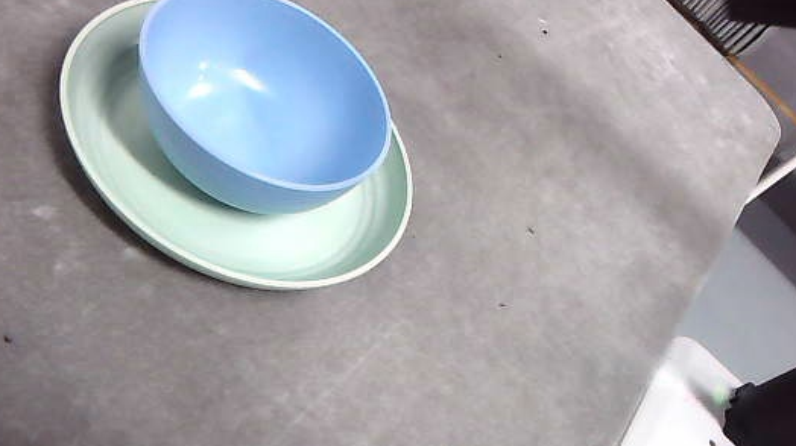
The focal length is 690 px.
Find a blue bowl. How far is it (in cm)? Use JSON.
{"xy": [269, 113], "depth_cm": 41.5}
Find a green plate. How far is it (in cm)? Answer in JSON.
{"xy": [324, 246], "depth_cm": 39.1}
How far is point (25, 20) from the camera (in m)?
0.38
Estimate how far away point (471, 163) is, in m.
0.50
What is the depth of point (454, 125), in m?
0.51
